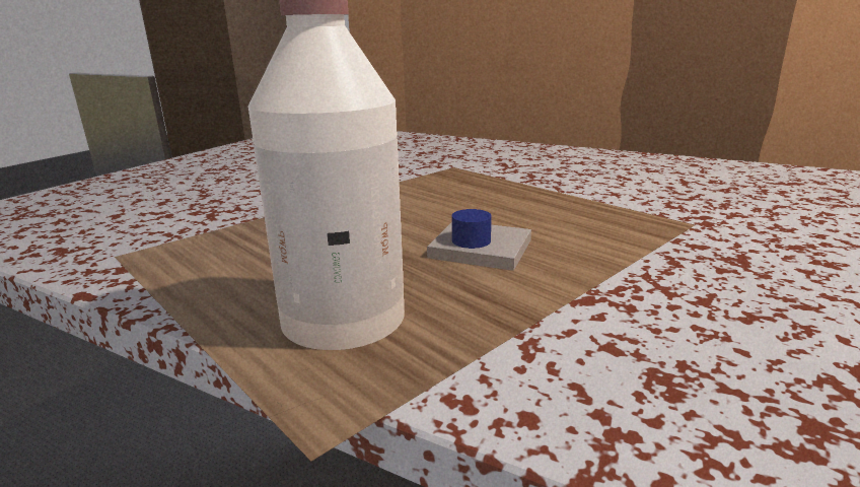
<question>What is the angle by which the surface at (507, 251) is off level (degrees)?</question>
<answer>1</answer>
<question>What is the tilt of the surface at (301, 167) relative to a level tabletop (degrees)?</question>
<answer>90</answer>
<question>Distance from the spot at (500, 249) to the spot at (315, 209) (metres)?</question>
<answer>0.157</answer>
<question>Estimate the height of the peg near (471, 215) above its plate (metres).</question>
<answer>0.019</answer>
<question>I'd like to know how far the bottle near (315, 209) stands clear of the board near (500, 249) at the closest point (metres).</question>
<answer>0.056</answer>
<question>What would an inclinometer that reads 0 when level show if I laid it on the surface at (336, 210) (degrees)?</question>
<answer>90</answer>
